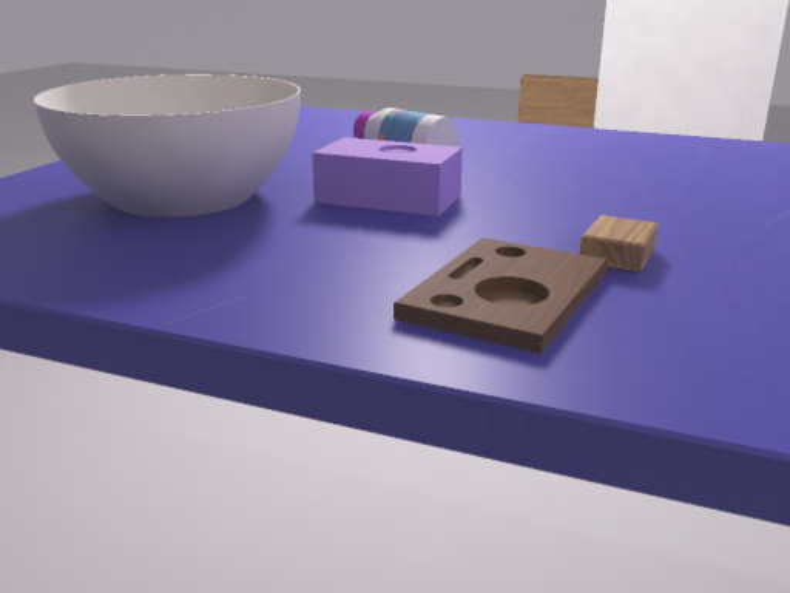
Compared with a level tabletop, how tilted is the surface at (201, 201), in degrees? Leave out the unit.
47
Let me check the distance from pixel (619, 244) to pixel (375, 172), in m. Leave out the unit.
0.18
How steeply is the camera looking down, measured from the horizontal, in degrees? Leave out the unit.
23
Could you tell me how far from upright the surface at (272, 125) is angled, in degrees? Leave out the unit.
10
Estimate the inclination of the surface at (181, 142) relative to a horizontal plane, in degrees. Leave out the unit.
78
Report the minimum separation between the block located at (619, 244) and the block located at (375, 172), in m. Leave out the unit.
0.11
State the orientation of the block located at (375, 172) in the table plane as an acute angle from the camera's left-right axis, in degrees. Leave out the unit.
21
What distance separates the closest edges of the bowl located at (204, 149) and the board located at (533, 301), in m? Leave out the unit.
0.15
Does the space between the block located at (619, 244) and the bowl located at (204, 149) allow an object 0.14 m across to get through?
Yes
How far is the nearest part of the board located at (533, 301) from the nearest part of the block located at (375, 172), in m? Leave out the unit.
0.07
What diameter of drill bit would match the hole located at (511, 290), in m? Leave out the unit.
0.04
